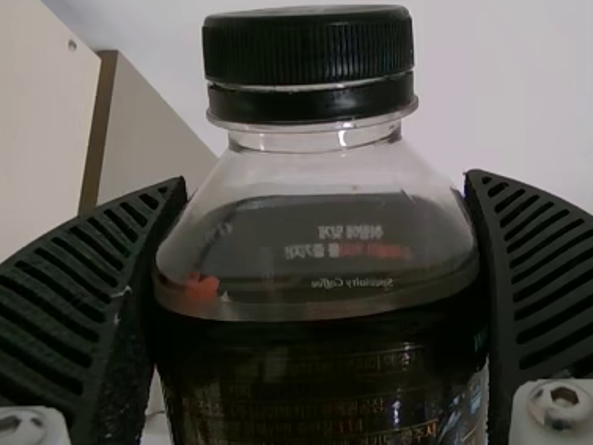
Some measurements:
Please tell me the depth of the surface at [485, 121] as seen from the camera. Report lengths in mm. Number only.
985

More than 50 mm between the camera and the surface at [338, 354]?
yes

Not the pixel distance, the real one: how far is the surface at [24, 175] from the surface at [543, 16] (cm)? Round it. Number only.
66

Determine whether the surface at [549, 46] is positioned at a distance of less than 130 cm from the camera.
yes

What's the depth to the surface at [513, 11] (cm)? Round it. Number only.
73

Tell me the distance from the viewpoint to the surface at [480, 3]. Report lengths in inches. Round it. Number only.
28

